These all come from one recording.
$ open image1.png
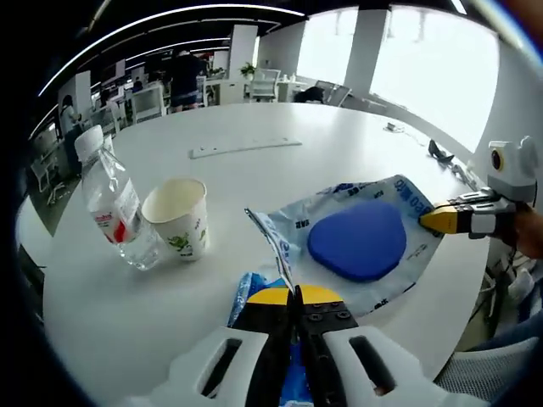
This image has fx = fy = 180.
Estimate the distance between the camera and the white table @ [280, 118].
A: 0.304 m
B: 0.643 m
B: 0.643 m
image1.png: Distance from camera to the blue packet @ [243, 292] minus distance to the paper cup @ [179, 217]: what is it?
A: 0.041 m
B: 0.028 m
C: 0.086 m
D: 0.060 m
B: 0.028 m
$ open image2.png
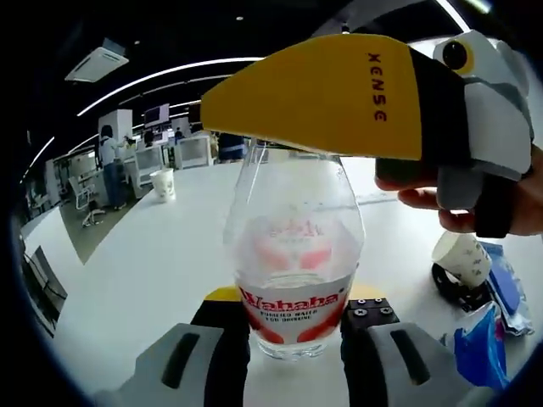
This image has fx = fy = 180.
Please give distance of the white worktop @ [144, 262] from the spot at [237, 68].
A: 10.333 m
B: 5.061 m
B: 5.061 m
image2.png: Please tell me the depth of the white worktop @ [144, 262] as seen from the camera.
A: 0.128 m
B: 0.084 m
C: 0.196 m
C: 0.196 m
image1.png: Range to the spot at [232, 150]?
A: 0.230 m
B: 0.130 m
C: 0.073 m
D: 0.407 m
D: 0.407 m
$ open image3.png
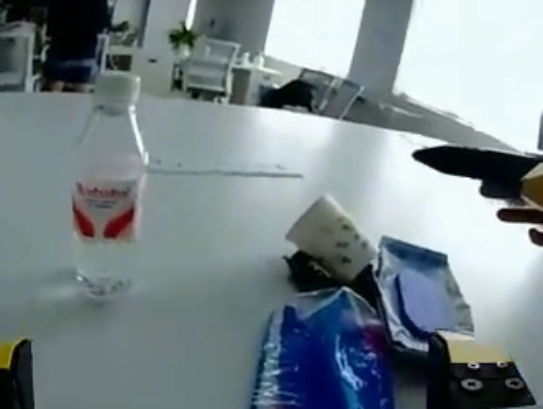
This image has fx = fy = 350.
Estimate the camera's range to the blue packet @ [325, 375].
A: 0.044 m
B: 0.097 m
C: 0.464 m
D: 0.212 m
D: 0.212 m
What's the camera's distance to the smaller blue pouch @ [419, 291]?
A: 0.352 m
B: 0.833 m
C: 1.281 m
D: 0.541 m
A: 0.352 m
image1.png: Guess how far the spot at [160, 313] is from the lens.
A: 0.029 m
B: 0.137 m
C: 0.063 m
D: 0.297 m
B: 0.137 m
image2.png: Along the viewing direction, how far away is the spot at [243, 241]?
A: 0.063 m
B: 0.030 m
A: 0.063 m
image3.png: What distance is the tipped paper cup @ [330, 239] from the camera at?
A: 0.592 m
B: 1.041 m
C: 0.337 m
C: 0.337 m
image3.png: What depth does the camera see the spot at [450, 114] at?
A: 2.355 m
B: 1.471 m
A: 2.355 m
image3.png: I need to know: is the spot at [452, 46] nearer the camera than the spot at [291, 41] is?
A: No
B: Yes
B: Yes
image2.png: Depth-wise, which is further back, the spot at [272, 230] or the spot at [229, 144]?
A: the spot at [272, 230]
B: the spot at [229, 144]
B: the spot at [229, 144]
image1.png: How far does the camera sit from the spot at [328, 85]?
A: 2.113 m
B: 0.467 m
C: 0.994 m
A: 2.113 m
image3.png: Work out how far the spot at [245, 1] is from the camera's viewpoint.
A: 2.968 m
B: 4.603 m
B: 4.603 m
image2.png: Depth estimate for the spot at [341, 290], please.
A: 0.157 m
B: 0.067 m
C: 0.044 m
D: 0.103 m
B: 0.067 m
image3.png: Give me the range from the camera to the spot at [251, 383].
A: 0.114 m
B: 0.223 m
B: 0.223 m
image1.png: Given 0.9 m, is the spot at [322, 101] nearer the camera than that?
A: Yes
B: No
B: No
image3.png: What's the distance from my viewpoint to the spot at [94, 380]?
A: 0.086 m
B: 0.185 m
B: 0.185 m
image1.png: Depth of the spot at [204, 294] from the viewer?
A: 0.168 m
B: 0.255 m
A: 0.168 m
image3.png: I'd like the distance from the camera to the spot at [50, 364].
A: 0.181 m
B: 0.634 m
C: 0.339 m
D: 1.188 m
A: 0.181 m
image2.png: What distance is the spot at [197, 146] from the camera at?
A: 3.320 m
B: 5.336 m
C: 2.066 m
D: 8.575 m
C: 2.066 m
